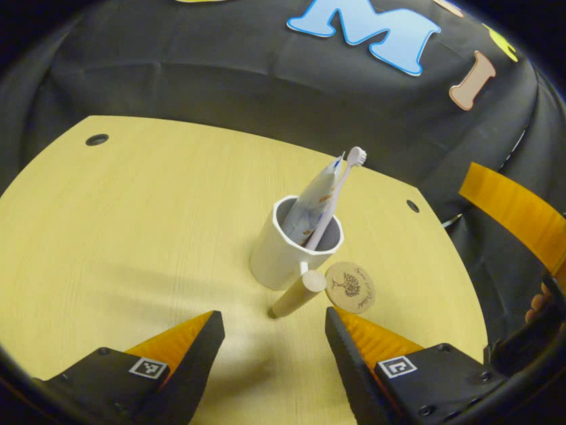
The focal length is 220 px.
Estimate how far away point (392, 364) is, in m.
0.063
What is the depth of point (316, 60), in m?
0.371
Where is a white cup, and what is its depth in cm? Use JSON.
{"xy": [280, 261], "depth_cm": 22.5}
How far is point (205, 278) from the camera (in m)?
0.258
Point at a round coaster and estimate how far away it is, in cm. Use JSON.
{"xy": [349, 288], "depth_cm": 32.3}
